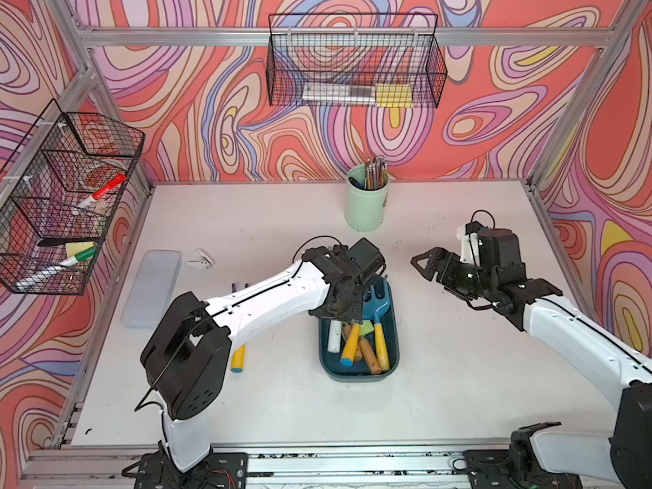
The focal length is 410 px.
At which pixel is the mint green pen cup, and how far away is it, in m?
(367, 185), 1.060 m
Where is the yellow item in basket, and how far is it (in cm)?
(400, 91), 92.6 cm
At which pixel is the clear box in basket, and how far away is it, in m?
(327, 94), 0.838 m
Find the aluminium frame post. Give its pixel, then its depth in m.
(581, 107), 1.049 m
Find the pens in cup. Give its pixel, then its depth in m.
(375, 174), 1.029 m
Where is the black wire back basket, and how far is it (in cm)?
(357, 59), 98.9 cm
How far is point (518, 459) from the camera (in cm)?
66.8
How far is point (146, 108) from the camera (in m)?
1.067
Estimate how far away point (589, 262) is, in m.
1.030
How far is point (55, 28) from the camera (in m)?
0.862
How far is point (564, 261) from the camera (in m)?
1.107
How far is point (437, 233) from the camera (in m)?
1.118
